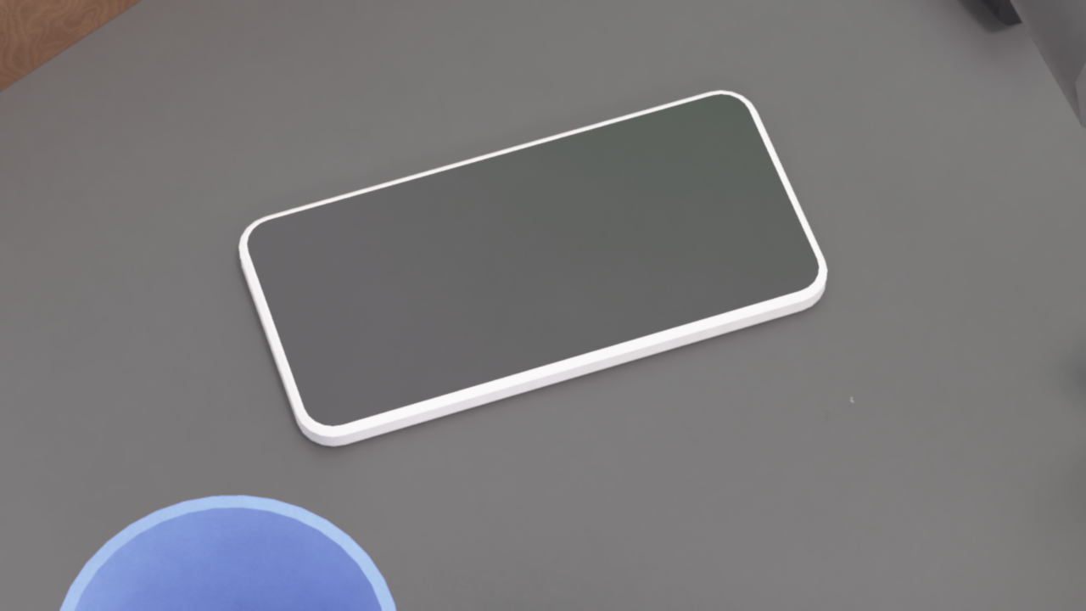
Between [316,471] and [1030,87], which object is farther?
[1030,87]

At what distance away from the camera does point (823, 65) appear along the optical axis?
3.257ft

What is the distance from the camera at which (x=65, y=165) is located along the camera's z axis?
3.193 feet

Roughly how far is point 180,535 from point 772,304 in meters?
0.20

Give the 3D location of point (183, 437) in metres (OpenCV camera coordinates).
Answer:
(-0.094, 0.034, 0.929)

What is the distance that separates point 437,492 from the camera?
3.021 feet

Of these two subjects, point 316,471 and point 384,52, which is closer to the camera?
point 316,471

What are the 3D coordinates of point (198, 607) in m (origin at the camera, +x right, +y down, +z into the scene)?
(-0.080, 0.070, 0.831)

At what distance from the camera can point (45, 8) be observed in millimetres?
1079

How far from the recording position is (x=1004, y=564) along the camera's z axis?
2.990ft

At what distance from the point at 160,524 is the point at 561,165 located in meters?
0.21

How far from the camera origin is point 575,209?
3.141 feet

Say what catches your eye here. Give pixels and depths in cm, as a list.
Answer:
- phone [529, 266]: 94.8 cm

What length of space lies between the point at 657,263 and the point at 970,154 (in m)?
0.10

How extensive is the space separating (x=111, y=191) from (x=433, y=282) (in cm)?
9.5

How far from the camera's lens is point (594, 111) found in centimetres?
98.4

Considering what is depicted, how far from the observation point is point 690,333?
3.081 ft
